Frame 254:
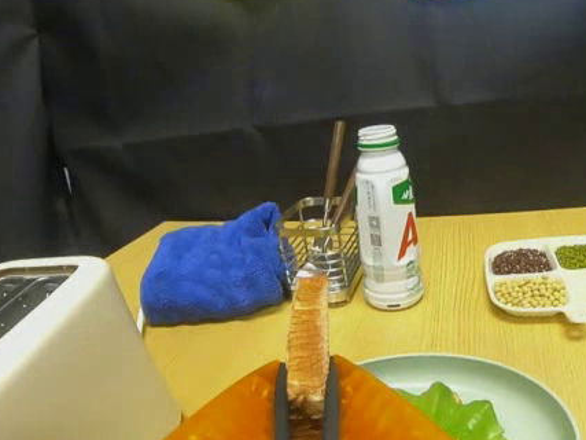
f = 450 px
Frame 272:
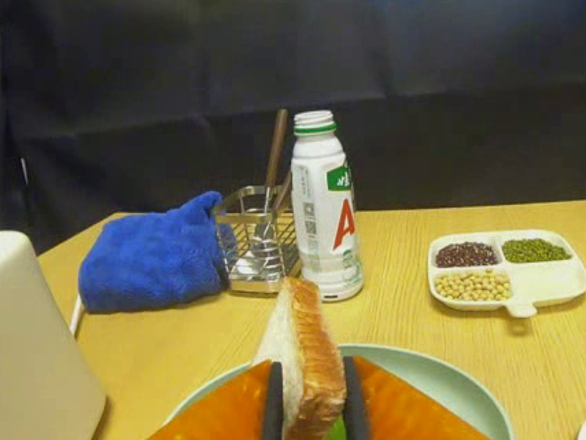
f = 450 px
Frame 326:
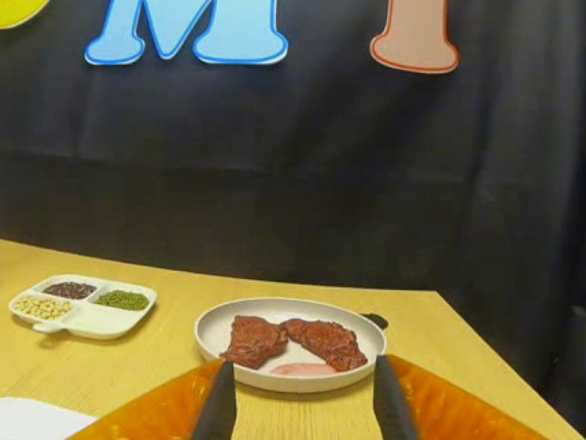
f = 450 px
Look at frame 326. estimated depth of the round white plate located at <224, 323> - 50.1 cm
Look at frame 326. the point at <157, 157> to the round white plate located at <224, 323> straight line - 34.0 cm
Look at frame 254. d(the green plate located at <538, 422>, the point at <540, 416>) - 0.5 cm
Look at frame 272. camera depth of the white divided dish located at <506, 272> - 41.9 cm
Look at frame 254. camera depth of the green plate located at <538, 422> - 23.5 cm
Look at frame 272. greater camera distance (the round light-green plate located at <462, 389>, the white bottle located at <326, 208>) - the white bottle
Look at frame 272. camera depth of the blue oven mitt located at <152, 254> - 47.3 cm
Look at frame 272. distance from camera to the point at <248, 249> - 48.3 cm
